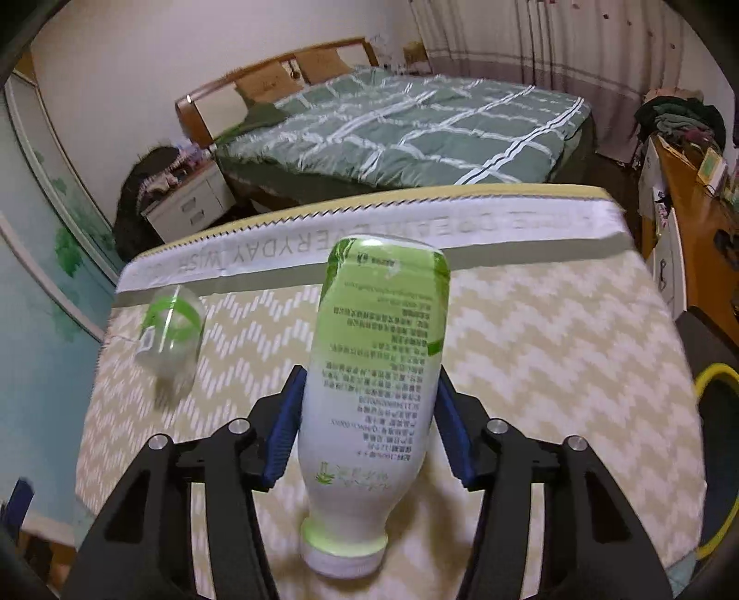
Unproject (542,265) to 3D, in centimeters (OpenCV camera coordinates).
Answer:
(14.3, -3.0, 19.8)

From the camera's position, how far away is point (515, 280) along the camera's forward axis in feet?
0.647

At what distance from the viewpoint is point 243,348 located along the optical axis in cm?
21.0

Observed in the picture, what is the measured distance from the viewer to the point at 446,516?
0.378 feet

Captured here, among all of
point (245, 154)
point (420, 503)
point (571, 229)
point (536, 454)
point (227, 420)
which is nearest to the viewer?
point (536, 454)

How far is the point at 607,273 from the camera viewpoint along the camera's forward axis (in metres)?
0.176

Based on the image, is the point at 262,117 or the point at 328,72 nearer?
the point at 262,117

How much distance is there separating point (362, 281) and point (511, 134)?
969 millimetres

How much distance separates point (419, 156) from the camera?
0.698m

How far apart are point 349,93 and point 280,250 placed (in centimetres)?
196.8

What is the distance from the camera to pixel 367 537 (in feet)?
0.302

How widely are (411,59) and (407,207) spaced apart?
3.411 meters

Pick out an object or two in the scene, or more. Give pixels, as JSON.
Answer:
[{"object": "cluttered wooden desk", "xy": [693, 221]}, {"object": "clear bottle", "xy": [169, 333]}]

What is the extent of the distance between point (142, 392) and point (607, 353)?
0.392 metres

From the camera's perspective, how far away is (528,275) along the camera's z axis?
7.74 inches

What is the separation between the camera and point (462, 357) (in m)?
0.172

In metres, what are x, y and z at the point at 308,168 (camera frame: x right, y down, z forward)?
(-0.204, -0.464, 0.899)

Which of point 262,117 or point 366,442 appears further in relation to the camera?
point 262,117
